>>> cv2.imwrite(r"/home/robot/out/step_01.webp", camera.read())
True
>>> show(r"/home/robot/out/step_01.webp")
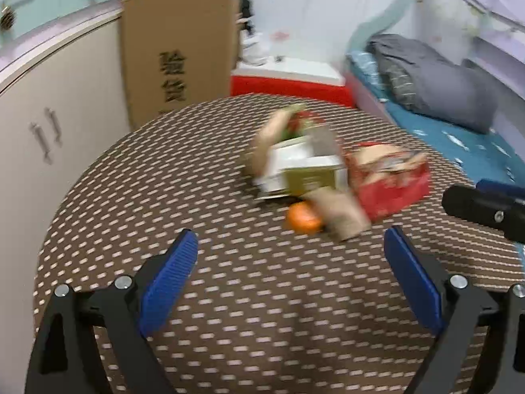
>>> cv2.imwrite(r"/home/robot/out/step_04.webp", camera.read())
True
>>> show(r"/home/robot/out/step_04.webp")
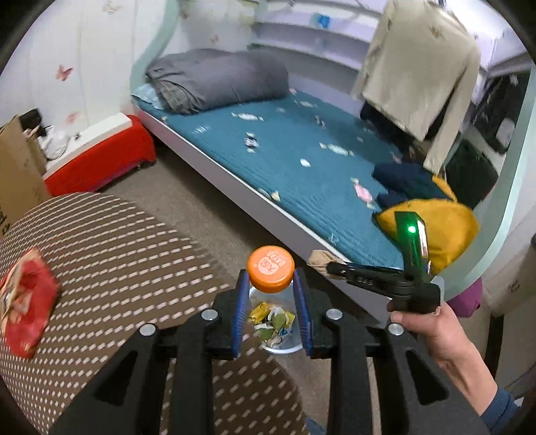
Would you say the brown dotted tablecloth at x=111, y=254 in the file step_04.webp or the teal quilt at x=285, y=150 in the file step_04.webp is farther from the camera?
The teal quilt
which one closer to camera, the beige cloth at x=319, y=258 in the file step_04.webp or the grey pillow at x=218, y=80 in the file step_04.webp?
The beige cloth
